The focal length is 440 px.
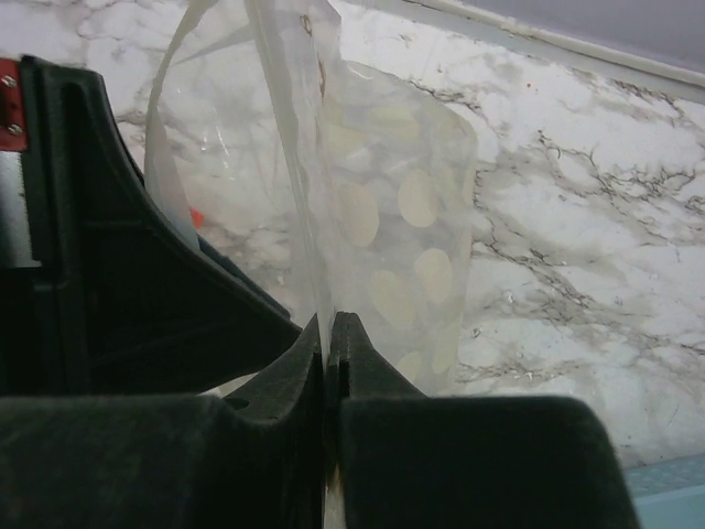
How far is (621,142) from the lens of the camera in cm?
41.3

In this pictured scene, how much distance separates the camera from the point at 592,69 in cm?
43.0

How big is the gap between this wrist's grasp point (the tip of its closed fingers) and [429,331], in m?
0.255

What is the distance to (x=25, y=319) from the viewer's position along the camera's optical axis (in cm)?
11.2

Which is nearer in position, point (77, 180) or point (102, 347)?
point (77, 180)

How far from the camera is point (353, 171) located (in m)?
0.403

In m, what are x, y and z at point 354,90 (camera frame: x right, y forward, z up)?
(0.000, 0.428, 0.173)

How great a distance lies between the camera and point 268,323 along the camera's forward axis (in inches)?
6.34

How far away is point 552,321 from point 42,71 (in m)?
0.391

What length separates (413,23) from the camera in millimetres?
453

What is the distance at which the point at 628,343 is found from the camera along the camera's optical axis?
377mm

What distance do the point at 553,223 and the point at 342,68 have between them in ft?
0.841

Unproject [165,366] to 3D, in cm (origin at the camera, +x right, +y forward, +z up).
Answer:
(-6.3, 14.4, -3.3)

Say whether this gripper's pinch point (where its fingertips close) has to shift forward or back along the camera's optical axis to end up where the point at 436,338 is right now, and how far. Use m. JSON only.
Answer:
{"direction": "forward", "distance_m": 0.240}

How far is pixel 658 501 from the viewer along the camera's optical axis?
0.283 metres

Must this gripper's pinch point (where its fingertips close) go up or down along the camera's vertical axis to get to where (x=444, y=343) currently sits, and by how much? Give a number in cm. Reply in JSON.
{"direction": "down", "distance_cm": 5.0}

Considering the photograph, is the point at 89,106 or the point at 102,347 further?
the point at 102,347

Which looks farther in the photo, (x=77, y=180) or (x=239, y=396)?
(x=77, y=180)

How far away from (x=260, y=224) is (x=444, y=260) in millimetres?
178

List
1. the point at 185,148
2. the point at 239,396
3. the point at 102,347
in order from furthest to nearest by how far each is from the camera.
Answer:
the point at 185,148
the point at 102,347
the point at 239,396

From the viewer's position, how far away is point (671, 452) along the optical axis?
359mm

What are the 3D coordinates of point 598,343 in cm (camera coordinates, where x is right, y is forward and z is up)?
(21.5, 37.9, -6.8)

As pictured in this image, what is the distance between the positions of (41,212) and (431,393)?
33.5 centimetres

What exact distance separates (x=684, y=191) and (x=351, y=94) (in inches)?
12.88

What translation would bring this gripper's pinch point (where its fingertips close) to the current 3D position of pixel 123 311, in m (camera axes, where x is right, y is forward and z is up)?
(-0.063, -0.018, 0.005)

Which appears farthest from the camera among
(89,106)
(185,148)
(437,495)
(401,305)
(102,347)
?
(185,148)

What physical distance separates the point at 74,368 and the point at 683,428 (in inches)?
17.46
